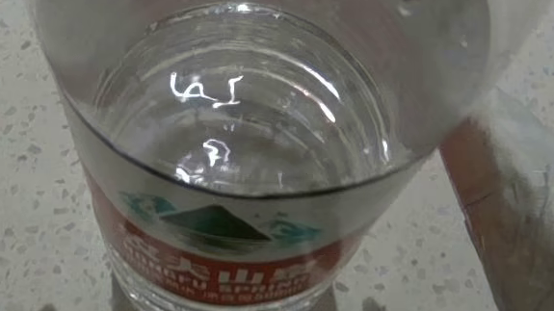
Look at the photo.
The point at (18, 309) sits 0.160 m from the camera.
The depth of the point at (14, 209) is 0.171 m.
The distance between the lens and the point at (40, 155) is 0.179 m.
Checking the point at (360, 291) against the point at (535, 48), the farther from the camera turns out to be the point at (535, 48).
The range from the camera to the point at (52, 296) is 0.163 m.
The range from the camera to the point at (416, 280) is 0.180 m.
